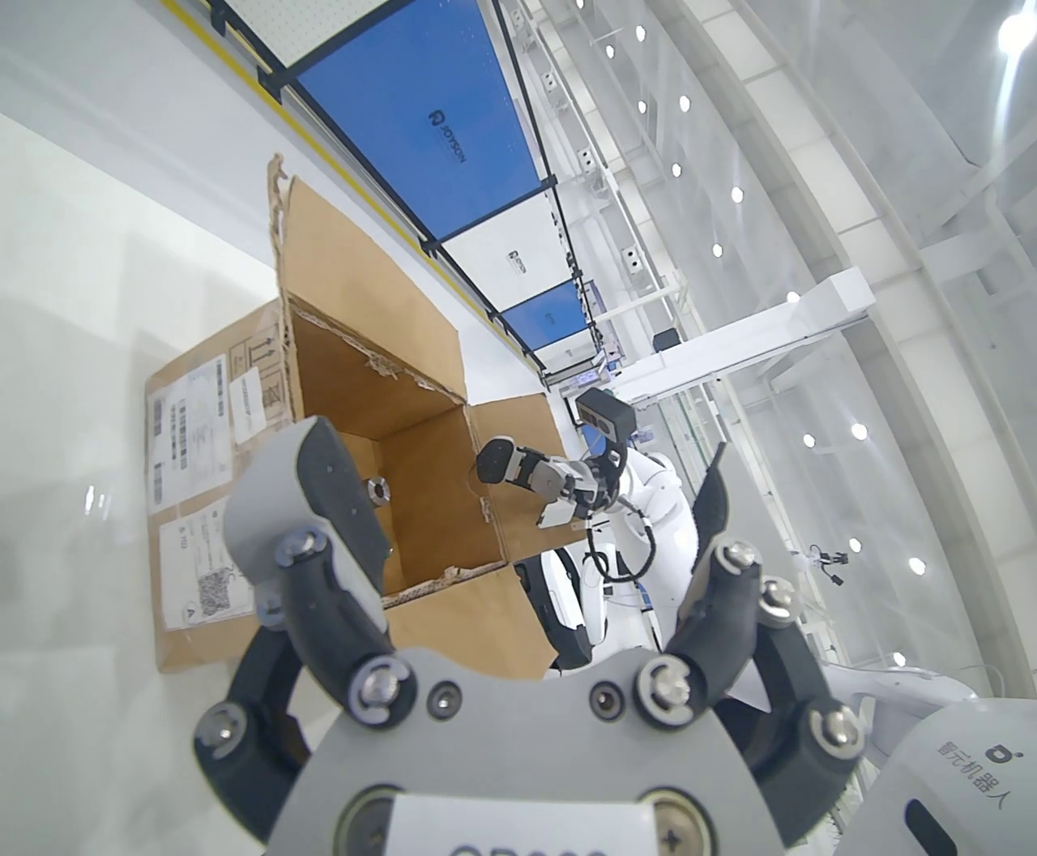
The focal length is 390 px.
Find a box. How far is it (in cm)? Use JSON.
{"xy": [351, 343], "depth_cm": 35.4}
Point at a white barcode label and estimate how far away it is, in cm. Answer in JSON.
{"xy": [246, 391], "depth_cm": 26.9}
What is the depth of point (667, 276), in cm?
632.3
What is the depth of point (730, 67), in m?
4.39
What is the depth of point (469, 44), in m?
1.81
